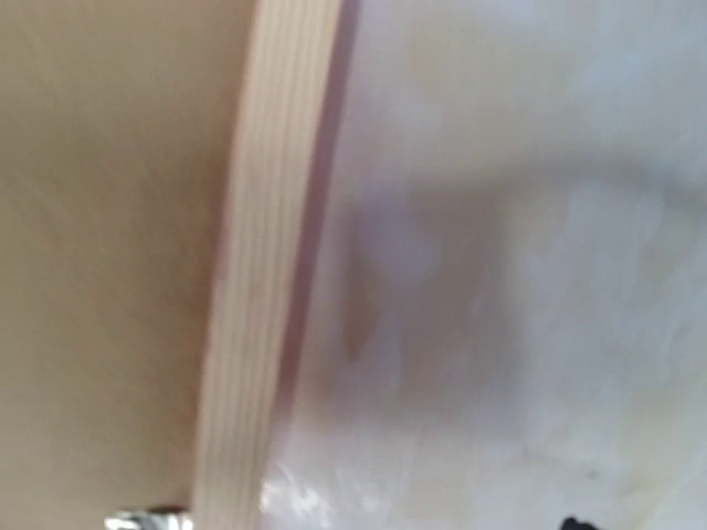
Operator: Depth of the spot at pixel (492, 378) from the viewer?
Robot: approximately 5.0 in
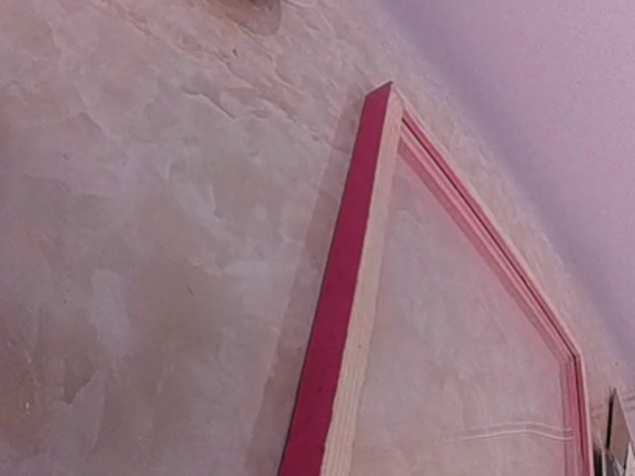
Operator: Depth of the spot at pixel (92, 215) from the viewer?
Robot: approximately 6.2 in
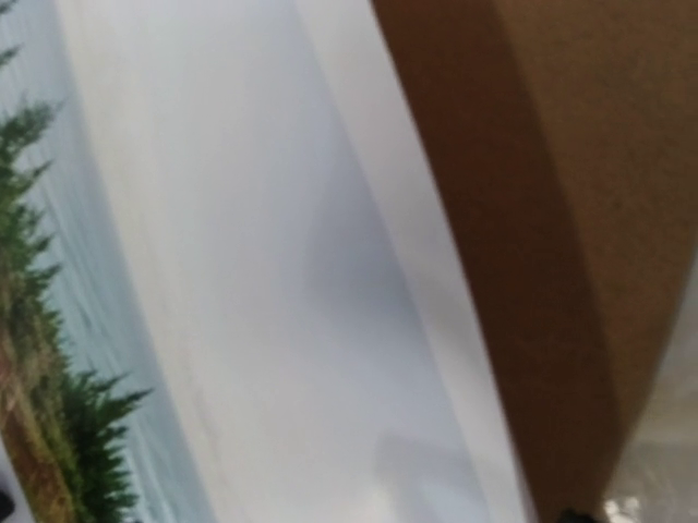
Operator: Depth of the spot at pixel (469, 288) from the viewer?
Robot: approximately 5.0 in
